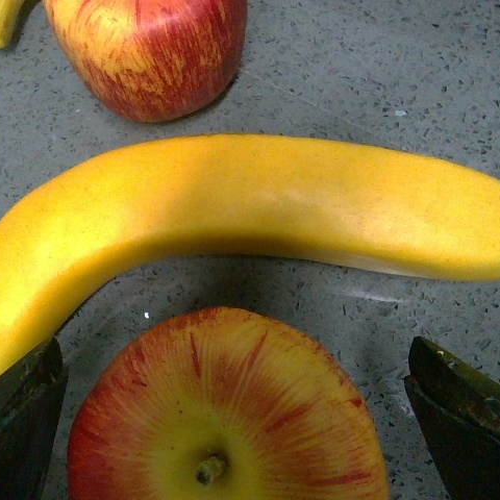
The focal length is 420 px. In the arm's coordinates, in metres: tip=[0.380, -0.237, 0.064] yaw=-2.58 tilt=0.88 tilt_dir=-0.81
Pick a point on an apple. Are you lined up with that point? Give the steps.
Apple: pixel (222, 416)
Going straight down, the gripper lands at: (227, 343)
Gap right in the picture ≈ 0.002 m
Gap up in the picture ≈ -0.016 m
Picture right, in the arm's axes = (cos(yaw), sin(yaw)) = (cos(-2.58), sin(-2.58)) = (-0.846, -0.533)
Picture up, in the arm's axes = (-sin(yaw), cos(yaw)) = (0.533, -0.846)
Move = gap right × picture right + gap up × picture up = 0.002 × (-0.846, -0.533) + (-0.016) × (0.533, -0.846) = (-0.010, 0.012) m
Goal = tip + move = (0.380, -0.237) + (-0.010, 0.012) = (0.370, -0.225) m
Distance to move = √((-0.010)² + 0.012²) = 0.016 m
Lined up (within 0.02 m)? 0.016 < 0.02, so yes
